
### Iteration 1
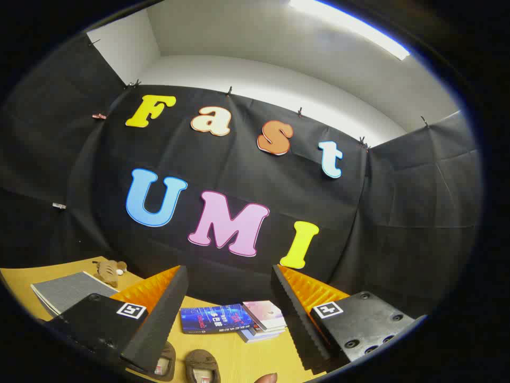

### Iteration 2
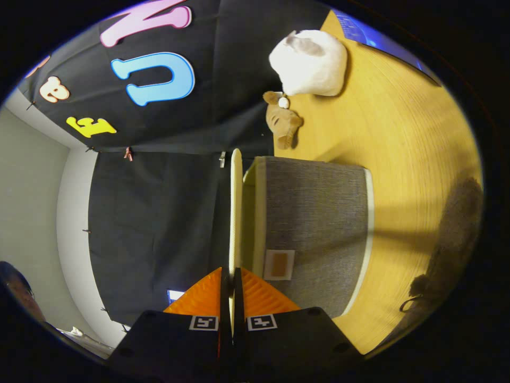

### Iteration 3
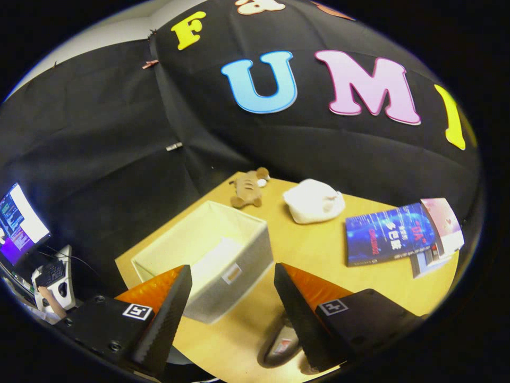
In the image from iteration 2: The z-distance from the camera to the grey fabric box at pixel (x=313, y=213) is 18.6 cm.
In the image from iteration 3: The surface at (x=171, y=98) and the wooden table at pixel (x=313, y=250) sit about 116.9 cm from each other.
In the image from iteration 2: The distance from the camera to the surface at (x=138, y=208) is 99.7 cm.
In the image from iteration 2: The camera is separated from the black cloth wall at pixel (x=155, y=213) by 100.1 cm.
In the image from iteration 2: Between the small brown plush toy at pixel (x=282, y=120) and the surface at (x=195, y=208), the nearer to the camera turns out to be the small brown plush toy at pixel (x=282, y=120).
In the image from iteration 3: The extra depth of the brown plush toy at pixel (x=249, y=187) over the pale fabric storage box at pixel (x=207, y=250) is 19.2 cm.
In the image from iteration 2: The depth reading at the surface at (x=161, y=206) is 101.3 cm.
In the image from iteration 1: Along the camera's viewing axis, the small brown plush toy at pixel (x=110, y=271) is 50.2 cm out.
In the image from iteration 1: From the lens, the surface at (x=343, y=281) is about 83.6 cm away.
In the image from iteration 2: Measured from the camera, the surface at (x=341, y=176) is 20.4 cm away.
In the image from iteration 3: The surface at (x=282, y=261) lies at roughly 42.7 cm from the camera.
